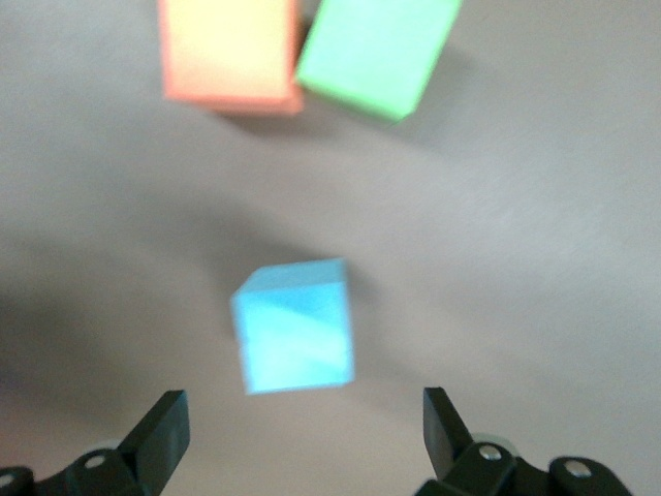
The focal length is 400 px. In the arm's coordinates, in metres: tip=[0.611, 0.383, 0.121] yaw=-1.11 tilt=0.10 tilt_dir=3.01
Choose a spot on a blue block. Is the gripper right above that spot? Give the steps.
Blue block: pixel (290, 309)
Going straight down, the gripper lands at: (315, 349)
Error right in the image ~ -0.013 m
Error up in the image ~ 0.021 m
Image right, in the arm's axes = (cos(yaw), sin(yaw)) = (cos(-1.11), sin(-1.11)) = (0.445, -0.896)
Image up, in the arm's axes = (-sin(yaw), cos(yaw)) = (0.896, 0.445)
Move = error right * image right + error up * image up = -0.013 * (0.445, -0.896) + 0.021 * (0.896, 0.445) = (0.013, 0.021) m
New position = tip + move = (0.611, 0.383) + (0.013, 0.021) = (0.624, 0.404) m
Length of the move = sqrt(0.013**2 + 0.021**2) = 0.025 m
Lined up (within 0.02 m)? 0.025 >= 0.02, so no
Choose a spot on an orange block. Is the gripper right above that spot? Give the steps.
Orange block: pixel (228, 51)
Going straight down, the gripper lands at: (315, 349)
Error right in the image ~ -0.042 m
Error up in the image ~ 0.148 m
Image right, in the arm's axes = (cos(yaw), sin(yaw)) = (cos(-1.11), sin(-1.11)) = (0.445, -0.896)
Image up, in the arm's axes = (-sin(yaw), cos(yaw)) = (0.896, 0.445)
Move = error right * image right + error up * image up = -0.042 * (0.445, -0.896) + 0.148 * (0.896, 0.445) = (0.114, 0.103) m
New position = tip + move = (0.611, 0.383) + (0.114, 0.103) = (0.725, 0.486) m
Length of the move = sqrt(0.114**2 + 0.103**2) = 0.154 m
Lined up (within 0.02 m)? 0.154 >= 0.02, so no
